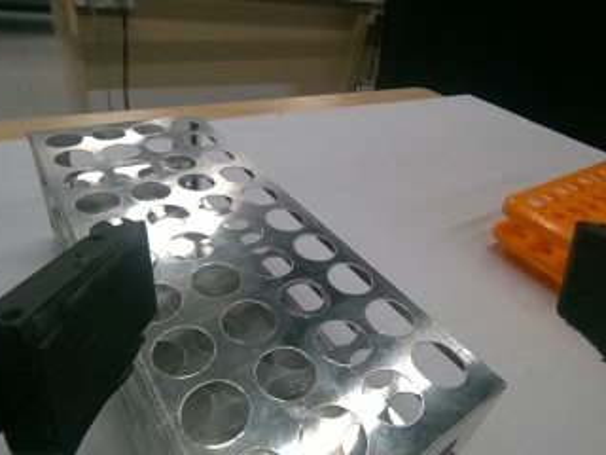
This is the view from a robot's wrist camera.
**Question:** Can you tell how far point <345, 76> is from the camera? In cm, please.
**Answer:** 196.0 centimeters

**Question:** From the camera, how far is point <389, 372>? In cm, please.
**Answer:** 13.3 centimeters

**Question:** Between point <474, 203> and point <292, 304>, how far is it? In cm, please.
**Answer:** 29.6 centimeters

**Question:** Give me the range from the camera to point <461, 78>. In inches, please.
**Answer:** 57.3 inches

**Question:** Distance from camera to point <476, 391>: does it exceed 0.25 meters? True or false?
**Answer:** false

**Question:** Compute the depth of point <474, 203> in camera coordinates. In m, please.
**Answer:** 0.390 meters

